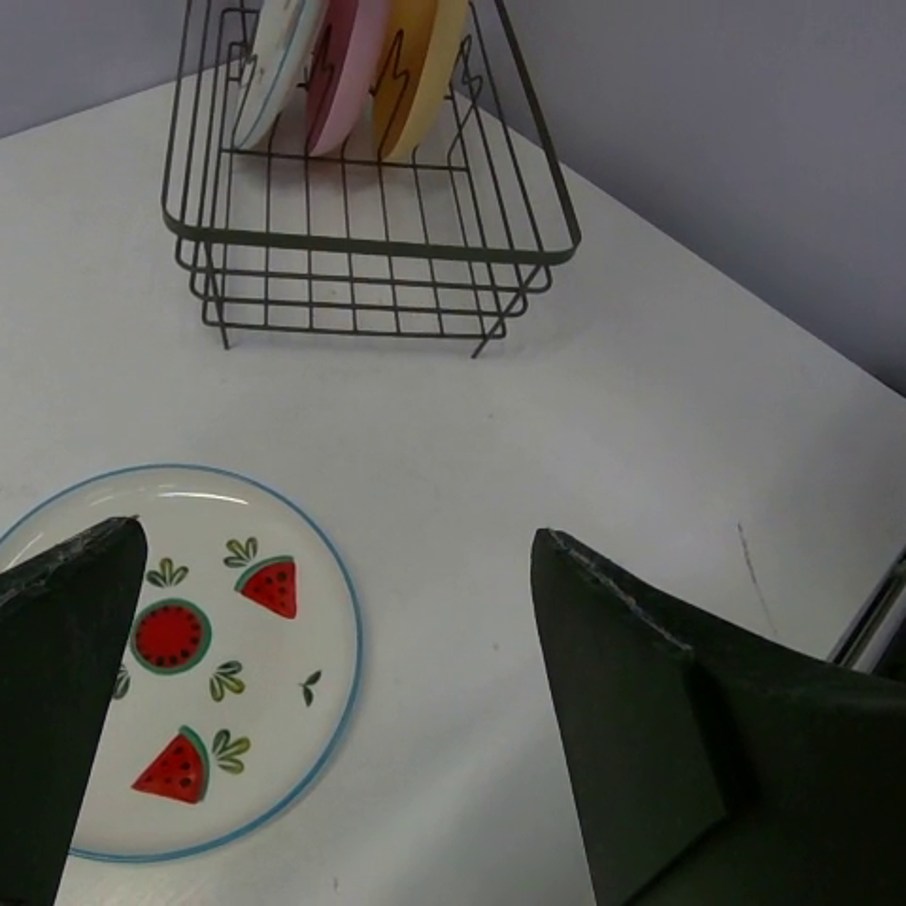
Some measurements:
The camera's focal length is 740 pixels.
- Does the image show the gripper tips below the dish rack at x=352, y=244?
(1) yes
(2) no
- (1)
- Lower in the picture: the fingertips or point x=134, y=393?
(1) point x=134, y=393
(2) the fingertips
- (2)
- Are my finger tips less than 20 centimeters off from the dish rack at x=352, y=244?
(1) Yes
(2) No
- (2)
